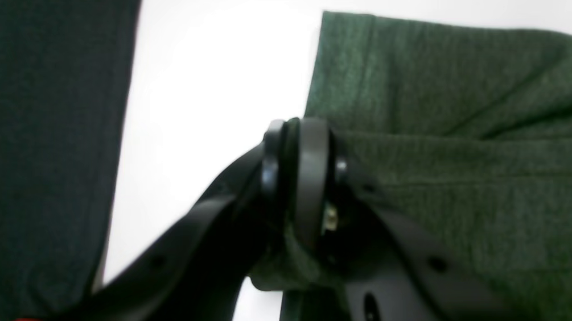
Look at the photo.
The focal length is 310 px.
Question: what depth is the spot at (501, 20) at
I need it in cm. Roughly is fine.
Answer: ~13 cm

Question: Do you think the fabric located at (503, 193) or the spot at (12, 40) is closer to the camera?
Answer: The fabric located at (503, 193)

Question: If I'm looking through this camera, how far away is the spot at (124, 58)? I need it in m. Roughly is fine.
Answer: ~0.16 m

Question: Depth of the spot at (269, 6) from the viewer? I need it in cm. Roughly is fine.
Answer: ~15 cm

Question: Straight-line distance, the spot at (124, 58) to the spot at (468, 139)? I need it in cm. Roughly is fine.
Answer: ~17 cm

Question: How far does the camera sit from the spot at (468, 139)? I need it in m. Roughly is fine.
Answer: ~0.12 m

